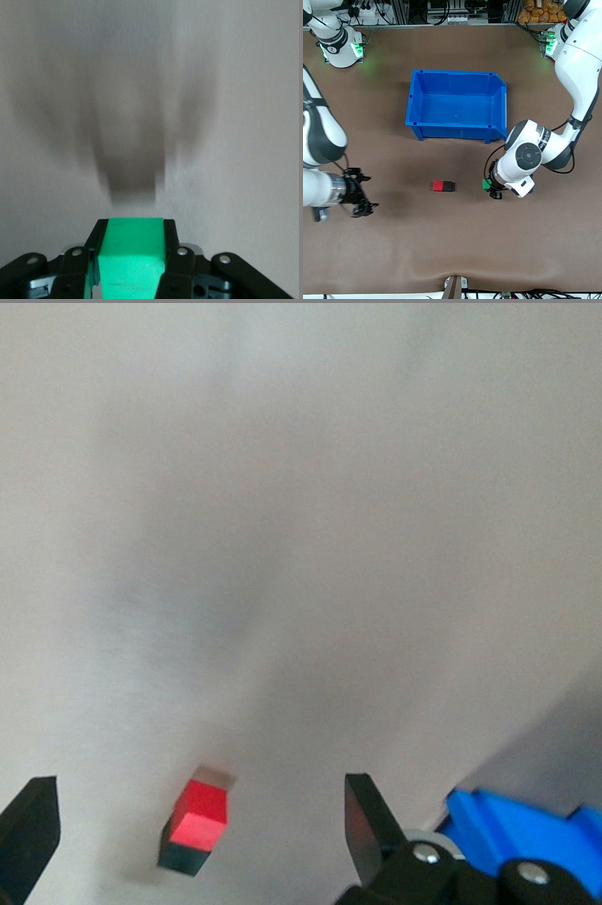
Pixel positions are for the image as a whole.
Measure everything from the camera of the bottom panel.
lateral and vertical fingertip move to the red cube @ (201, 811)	left 0.5 inches and down 5.1 inches
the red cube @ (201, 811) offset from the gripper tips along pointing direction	8.2 inches
